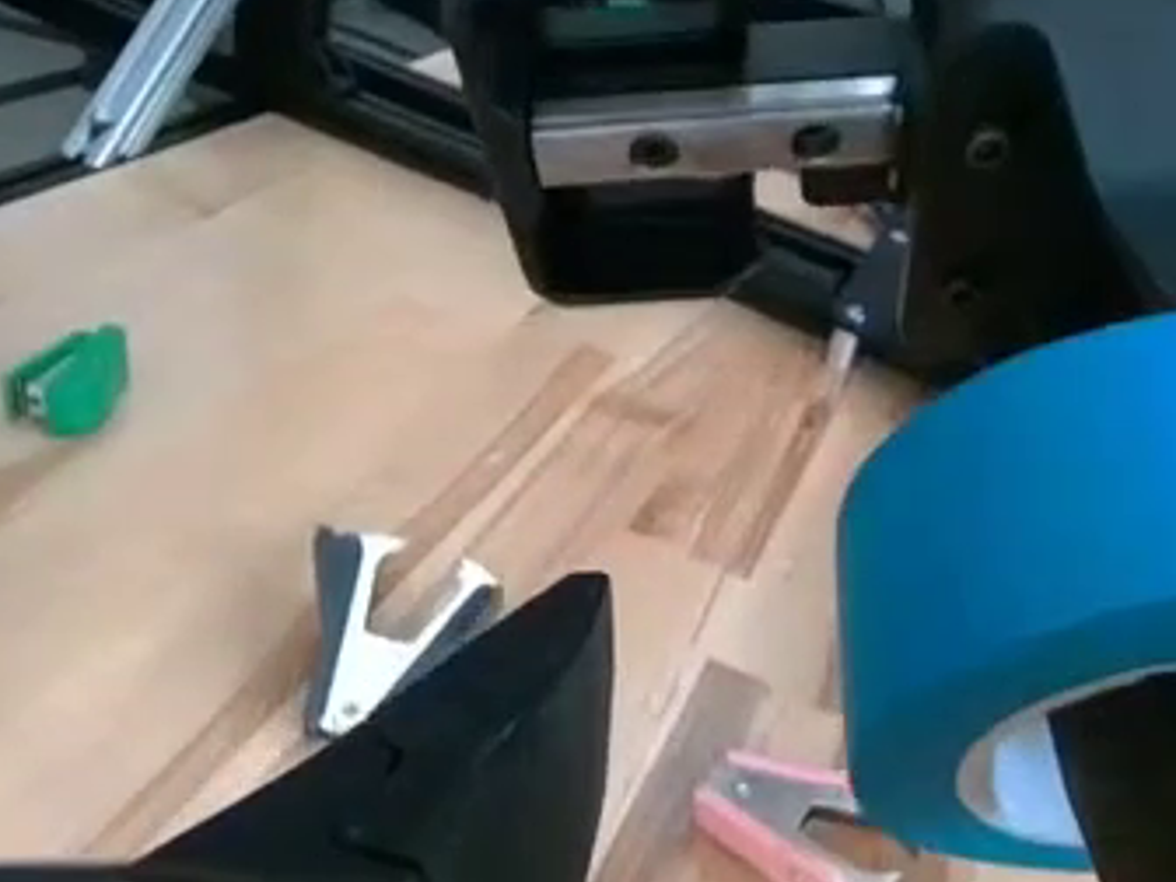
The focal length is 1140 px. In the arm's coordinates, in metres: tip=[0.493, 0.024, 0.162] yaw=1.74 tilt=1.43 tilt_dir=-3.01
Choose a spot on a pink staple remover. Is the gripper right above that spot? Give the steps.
Pink staple remover: at (785, 834)
Where the gripper would land: (845, 614)
Gap right in the picture ≈ 0.044 m (as if seen from straight overhead; perspective puts the point's pixel left of the landing spot)
Gap up in the picture ≈ 0.103 m (as if seen from straight overhead; perspective puts the point's pixel below the landing spot)
Picture right, in the arm's axes = (cos(yaw), sin(yaw)) = (cos(1.74), sin(1.74)) = (-0.168, 0.986)
Picture up, in the arm's axes = (-sin(yaw), cos(yaw)) = (-0.986, -0.168)
Move = gap right × picture right + gap up × picture up = 0.044 × (-0.168, 0.986) + 0.103 × (-0.986, -0.168) = (-0.109, 0.026) m
New position = tip + move = (0.493, 0.024) + (-0.109, 0.026) = (0.384, 0.050) m
Distance to move = √((-0.109)² + 0.026²) = 0.112 m
Lined up (within 0.02 m)? 0.112 ≥ 0.02, so no
